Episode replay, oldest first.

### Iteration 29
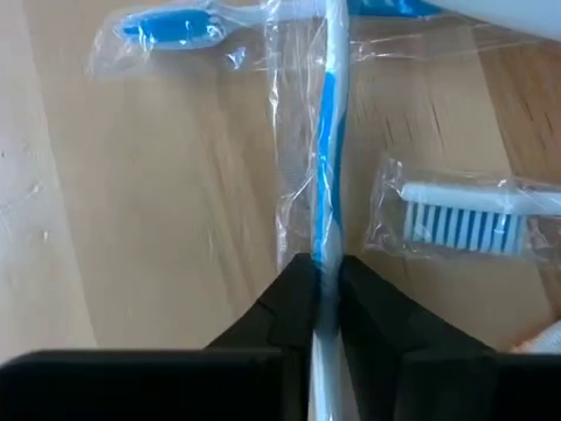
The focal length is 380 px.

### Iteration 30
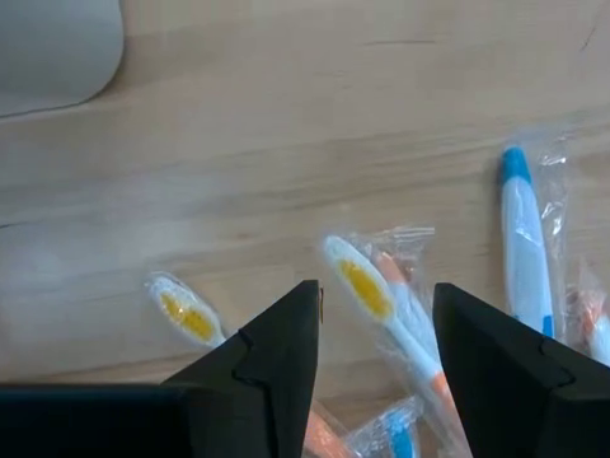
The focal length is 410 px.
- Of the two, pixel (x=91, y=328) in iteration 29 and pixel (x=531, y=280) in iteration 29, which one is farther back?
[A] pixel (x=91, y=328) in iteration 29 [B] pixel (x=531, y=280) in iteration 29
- A
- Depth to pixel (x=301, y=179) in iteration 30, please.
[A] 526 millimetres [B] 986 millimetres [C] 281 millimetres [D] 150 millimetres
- D
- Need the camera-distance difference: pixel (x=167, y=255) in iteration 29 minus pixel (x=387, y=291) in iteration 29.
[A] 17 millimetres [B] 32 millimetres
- B
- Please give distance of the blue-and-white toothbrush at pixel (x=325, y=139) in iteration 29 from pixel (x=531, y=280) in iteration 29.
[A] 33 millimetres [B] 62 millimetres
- B
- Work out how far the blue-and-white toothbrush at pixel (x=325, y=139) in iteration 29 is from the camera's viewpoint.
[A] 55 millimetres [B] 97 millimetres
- B
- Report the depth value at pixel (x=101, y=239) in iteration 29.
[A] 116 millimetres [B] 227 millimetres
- A
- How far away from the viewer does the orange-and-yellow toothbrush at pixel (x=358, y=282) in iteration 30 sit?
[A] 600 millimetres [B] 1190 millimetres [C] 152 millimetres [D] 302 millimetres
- C
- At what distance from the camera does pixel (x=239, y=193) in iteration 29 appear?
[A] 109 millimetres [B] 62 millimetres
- A
